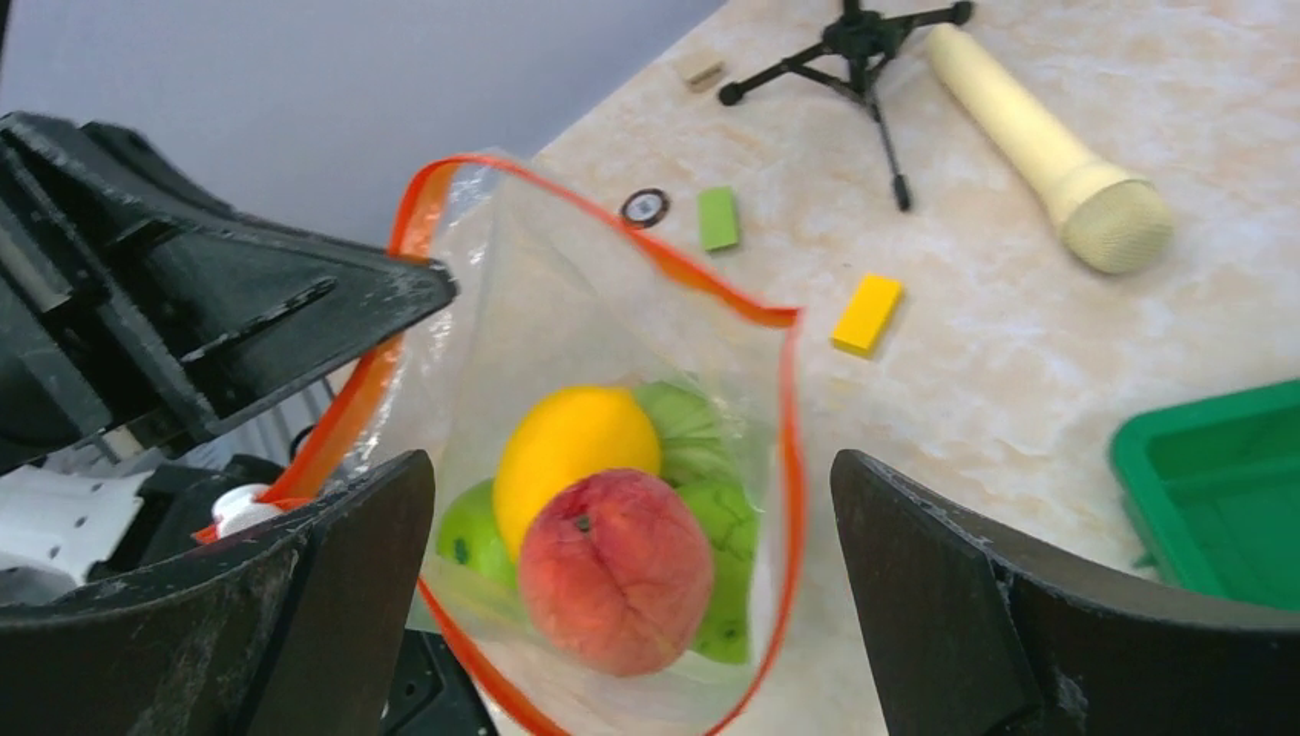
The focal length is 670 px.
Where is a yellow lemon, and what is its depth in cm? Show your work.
Pixel: (584, 433)
Edges: (493, 502), (641, 411)
Size in the image = √((641 − 493)² + (502 − 411)²) = 174 px
Real size ≈ 7.0 cm
Depth = focal length × real size ÷ size in the image = 670 × 7.0 ÷ 174 = 27.0 cm
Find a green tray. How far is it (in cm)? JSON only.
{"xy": [1207, 453], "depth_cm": 28.1}
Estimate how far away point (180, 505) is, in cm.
32.4
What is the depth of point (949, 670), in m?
0.093
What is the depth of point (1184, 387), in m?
0.329
